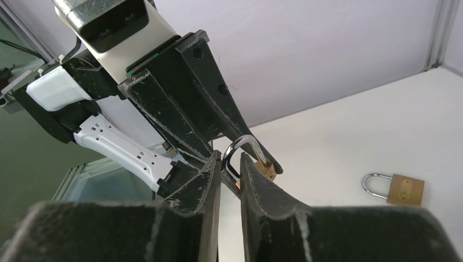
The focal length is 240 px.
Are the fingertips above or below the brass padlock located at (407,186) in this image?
above
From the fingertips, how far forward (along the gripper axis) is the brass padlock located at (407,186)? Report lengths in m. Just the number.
0.11
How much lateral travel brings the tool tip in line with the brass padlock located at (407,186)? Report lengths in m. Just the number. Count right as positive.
+0.33
